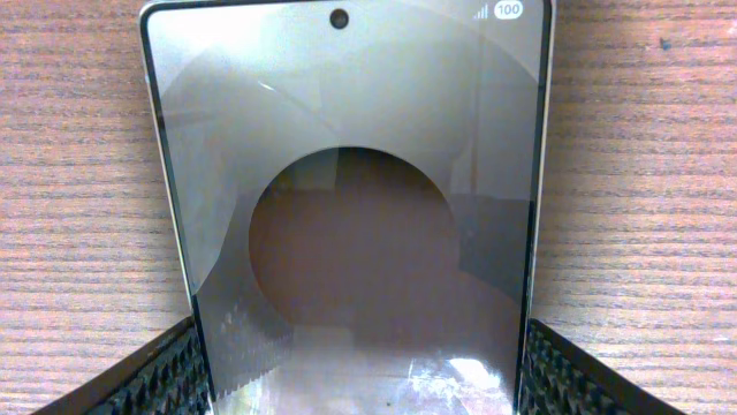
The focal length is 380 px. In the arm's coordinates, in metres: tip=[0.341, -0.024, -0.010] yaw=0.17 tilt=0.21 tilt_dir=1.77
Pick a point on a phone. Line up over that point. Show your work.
Phone: at (349, 111)
Spot straight below the gripper: (368, 340)
Error right in the picture ≈ -0.004 m
Error up in the picture ≈ 0.056 m
Picture right, in the arm's axes = (cos(yaw), sin(yaw)) = (cos(0.17), sin(0.17)) = (0.986, 0.169)
Picture up, in the arm's axes = (-sin(yaw), cos(yaw)) = (-0.169, 0.986)
Move = error right × picture right + error up × picture up = -0.004 × (0.986, 0.169) + 0.056 × (-0.169, 0.986) = (-0.013, 0.055) m
New position = tip + move = (0.341, -0.024) + (-0.013, 0.055) = (0.328, 0.031) m
Length of the move = √((-0.013)² + 0.055²) = 0.057 m
Lined up already (within 0.02 m)? 0.057 ≥ 0.02, so no
